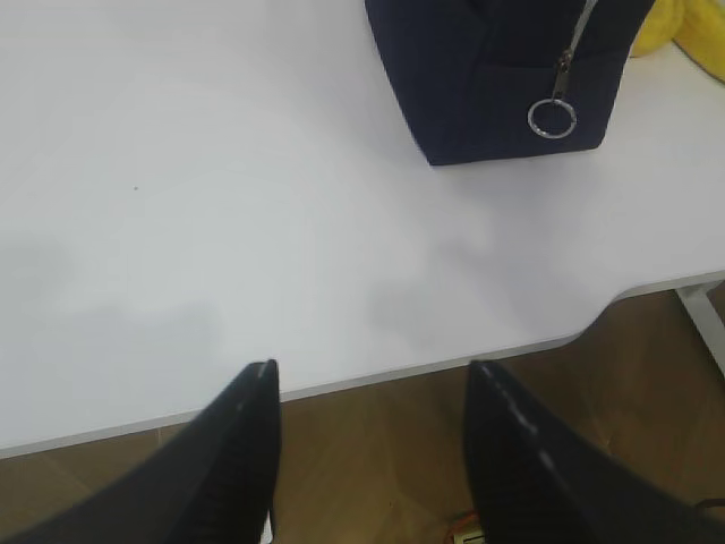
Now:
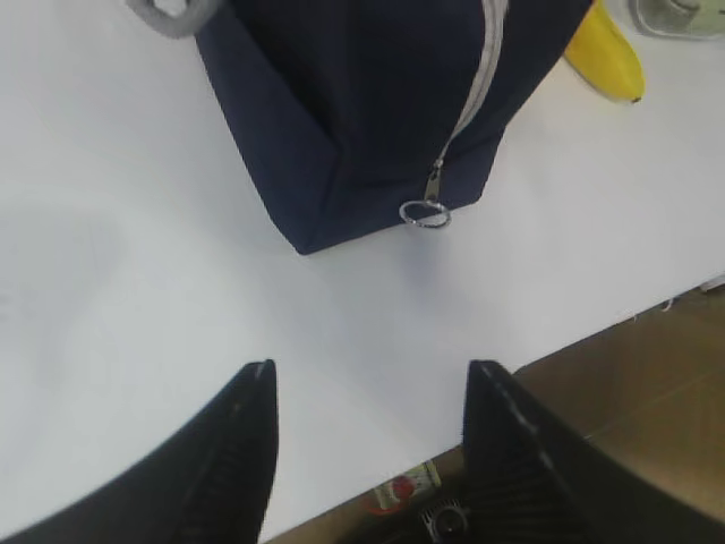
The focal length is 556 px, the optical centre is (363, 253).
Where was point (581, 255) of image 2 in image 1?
[705, 205]
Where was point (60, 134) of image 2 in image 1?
[259, 68]
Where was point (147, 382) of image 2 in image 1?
[298, 238]
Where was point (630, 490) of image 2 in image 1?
on the gripper
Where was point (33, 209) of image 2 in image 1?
[232, 112]
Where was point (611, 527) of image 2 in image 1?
on the gripper
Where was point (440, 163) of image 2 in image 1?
[570, 55]
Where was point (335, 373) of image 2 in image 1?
[456, 259]
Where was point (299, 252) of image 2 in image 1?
[430, 163]
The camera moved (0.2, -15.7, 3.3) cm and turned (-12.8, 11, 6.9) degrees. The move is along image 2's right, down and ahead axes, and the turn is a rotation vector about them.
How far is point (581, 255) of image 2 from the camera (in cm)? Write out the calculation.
In image 1: (705, 205)
Lens distortion: small
Without the rotation = (705, 205) rotated by (12.8, -11, -6.9) degrees = (570, 52)
Parallax in y = 52 - 255 = -203 px
Pixels from centre = 52 - 253 = -201 px
Depth = (focal length · move down - pixels from centre · move ahead) / parallax = (556 · (-15.7) - (-201) · 3.3) / (-203) = (-8729.2 - (-663.3)) / (-203) = -8065.9 / (-203) = 39.7 cm
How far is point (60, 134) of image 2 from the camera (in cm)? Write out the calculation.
In image 1: (259, 68)
Lens distortion: small
Without the rotation = (259, 68) rotated by (12.8, -11, -6.9) degrees = (90, -78)
Parallax in y = -78 - 134 = -212 px
Pixels from centre = -78 - 253 = -331 px
Depth = (focal length · move down - pixels from centre · move ahead) / parallax = (556 · (-15.7) - (-331) · 3.3) / (-212) = (-8729.2 - (-1092.3)) / (-212) = -7636.9 / (-212) = 36.0 cm
